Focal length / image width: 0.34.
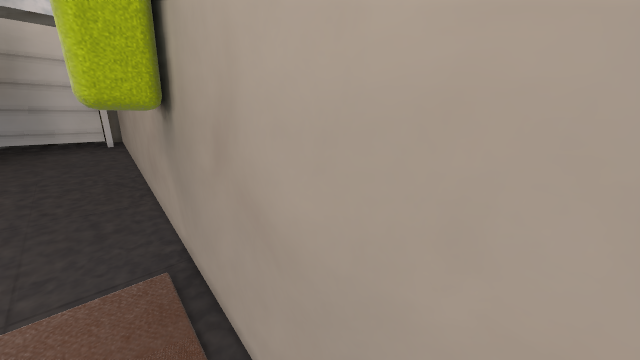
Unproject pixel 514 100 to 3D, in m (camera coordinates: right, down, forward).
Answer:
(0.143, -0.058, 0.175)

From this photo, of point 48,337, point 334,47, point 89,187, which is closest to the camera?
point 334,47

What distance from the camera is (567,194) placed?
164 mm

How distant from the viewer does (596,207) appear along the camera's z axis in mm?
155

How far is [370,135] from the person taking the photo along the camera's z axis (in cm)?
27.0

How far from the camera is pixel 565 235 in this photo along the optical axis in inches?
6.63

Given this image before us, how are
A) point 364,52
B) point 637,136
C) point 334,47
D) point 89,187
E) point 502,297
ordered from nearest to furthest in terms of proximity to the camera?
point 637,136 < point 502,297 < point 364,52 < point 334,47 < point 89,187

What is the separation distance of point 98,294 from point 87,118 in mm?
1848

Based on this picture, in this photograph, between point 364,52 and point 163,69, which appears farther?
point 163,69

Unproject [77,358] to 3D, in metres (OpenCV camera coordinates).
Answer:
(-0.632, 0.466, 0.623)

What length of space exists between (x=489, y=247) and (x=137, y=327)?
93.9 cm

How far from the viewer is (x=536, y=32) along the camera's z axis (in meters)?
0.161

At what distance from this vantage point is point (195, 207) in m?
0.847

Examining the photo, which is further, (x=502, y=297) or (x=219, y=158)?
(x=219, y=158)

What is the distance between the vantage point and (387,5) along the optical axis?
0.230 meters

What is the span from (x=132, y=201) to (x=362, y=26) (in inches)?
63.22

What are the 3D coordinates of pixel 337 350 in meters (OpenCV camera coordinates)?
(0.028, 0.276, 0.387)

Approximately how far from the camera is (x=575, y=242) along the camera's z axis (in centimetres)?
16.5

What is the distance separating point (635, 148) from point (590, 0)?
9.2 cm

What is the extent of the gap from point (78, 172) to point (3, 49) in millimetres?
931

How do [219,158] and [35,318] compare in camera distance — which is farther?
[35,318]

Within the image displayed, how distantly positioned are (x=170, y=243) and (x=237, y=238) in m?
0.689

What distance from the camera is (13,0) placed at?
5.027 ft
